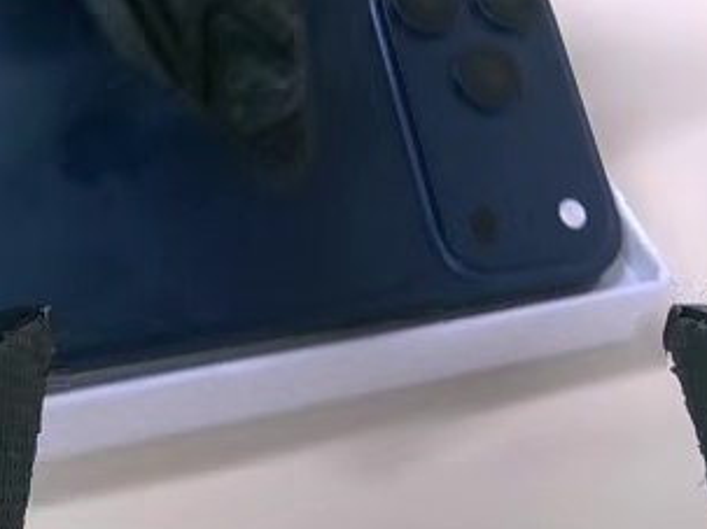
camera to the spot at (12, 376) distance pls
Answer: From the viewpoint of this photo, the spot at (12, 376) is 8.5 cm away.
For this image, is the spot at (369, 441) less than 13 cm away from the camera? (Y/N)
Answer: N
In this picture, how far from the camera is the spot at (397, 110)?
Answer: The distance between the lens and the spot at (397, 110) is 17.9 cm.
